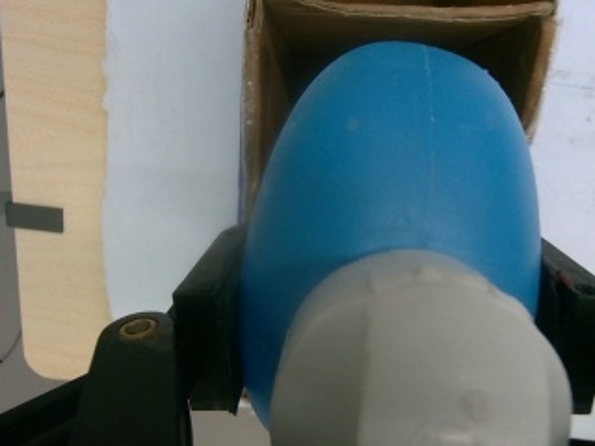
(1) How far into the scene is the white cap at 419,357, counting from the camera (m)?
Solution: 0.049
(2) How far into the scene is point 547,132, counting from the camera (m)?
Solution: 0.284
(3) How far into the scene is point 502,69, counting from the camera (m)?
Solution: 0.146
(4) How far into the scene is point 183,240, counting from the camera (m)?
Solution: 0.311
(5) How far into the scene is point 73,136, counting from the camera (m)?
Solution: 0.308
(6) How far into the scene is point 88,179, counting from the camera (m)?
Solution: 0.315
